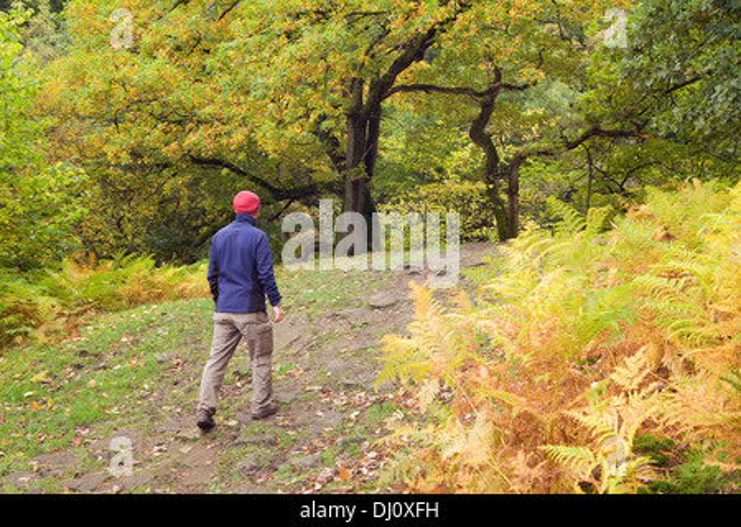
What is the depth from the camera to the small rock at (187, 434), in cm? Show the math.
Edges: (175, 434), (202, 433)
Physical span parallel to the image plane ≈ 26.4 cm
Span in pixels = √((202 - 175)² + (434 - 433)²) = 27 px
Focal length ≈ 560 px
Depth = focal length · physical span / span in pixels = 560 · 26.4 / 27 = 547.6 cm
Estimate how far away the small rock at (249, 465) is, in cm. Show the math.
Edges: (236, 465), (260, 465)
Physical span parallel to the image plane ≈ 19.7 cm
Span in pixels = 260 - 236 = 24 px
Depth = focal length · physical span / span in pixels = 560 · 19.7 / 24 = 459.7 cm
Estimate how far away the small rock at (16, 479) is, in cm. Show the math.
Edges: (3, 478), (33, 482)
Physical span parallel to the image plane ≈ 27.8 cm
Span in pixels = √((33 - 3)² + (482 - 478)²) = 30 px
Depth = focal length · physical span / span in pixels = 560 · 27.8 / 30 = 518.9 cm
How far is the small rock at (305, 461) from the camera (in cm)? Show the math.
Edges: (290, 464), (322, 458)
Physical span parallel to the image plane ≈ 26.5 cm
Span in pixels = √((322 - 290)² + (464 - 458)²) = 33 px
Depth = focal length · physical span / span in pixels = 560 · 26.5 / 33 = 449.7 cm
